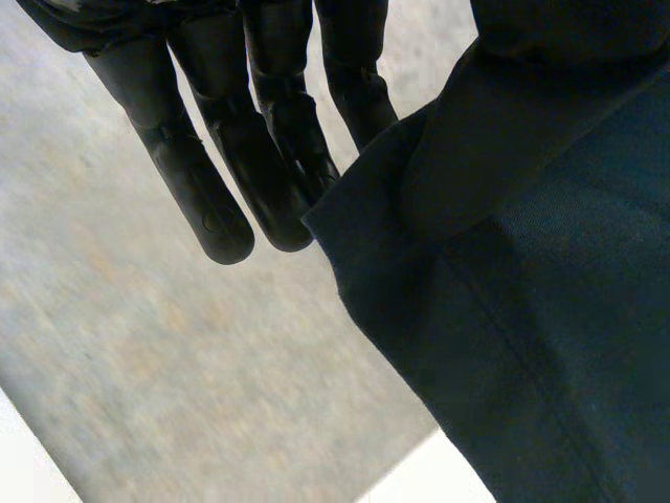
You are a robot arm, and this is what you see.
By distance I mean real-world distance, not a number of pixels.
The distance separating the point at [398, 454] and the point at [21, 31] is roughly 98.2 centimetres.
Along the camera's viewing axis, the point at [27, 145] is 68.1 centimetres out.
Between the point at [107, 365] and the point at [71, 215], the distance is 25.6 centimetres.
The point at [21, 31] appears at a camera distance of 70.1 centimetres.
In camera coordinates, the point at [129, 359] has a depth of 67.0 centimetres.
